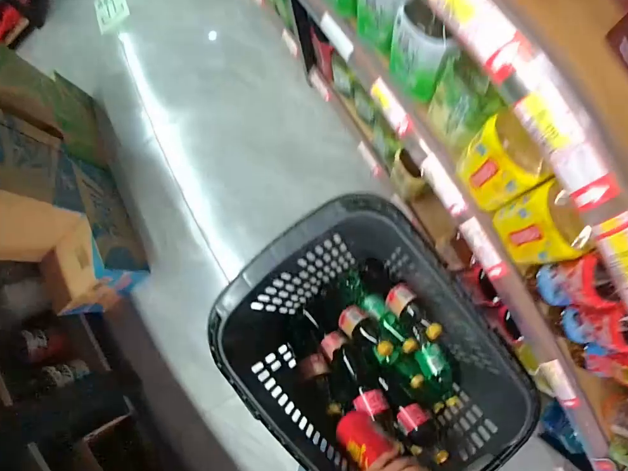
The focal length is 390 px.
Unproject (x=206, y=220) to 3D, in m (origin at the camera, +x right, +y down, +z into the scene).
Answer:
(-0.351, -0.056, 1.231)

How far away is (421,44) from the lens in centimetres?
40.3

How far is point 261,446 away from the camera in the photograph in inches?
38.16

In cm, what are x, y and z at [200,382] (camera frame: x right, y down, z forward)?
(-33.6, 39.4, 101.7)

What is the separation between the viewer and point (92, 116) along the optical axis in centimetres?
109.8

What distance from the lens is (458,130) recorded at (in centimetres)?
46.6

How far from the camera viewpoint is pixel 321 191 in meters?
1.06

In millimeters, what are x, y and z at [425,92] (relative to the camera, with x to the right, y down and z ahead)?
(142, -202, 500)

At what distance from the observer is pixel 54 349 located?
946 millimetres

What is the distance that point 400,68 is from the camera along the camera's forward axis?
49.0 cm

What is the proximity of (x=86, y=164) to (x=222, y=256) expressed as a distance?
50.5 centimetres

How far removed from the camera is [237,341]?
2.076 ft

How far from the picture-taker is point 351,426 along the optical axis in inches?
21.23

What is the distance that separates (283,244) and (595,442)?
626mm
